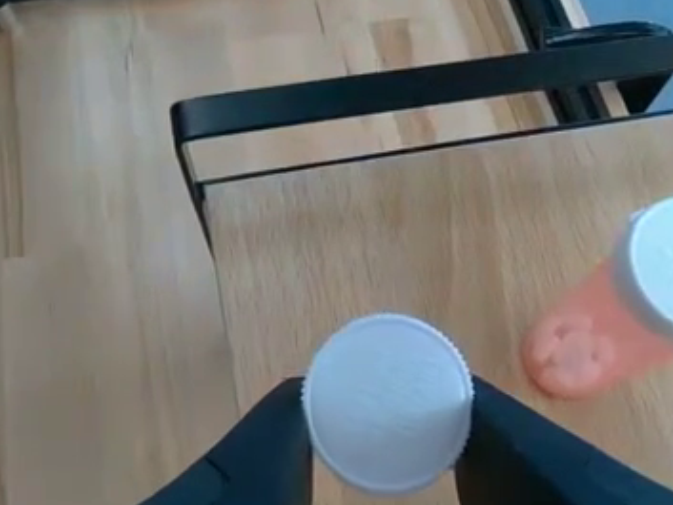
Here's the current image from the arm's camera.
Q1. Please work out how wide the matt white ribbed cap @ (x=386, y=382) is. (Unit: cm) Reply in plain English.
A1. The real width of the matt white ribbed cap @ (x=386, y=382) is roughly 2.5 centimetres.

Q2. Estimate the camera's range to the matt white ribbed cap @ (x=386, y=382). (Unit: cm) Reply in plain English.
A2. By my estimate, the matt white ribbed cap @ (x=386, y=382) is 9.3 centimetres from the camera.

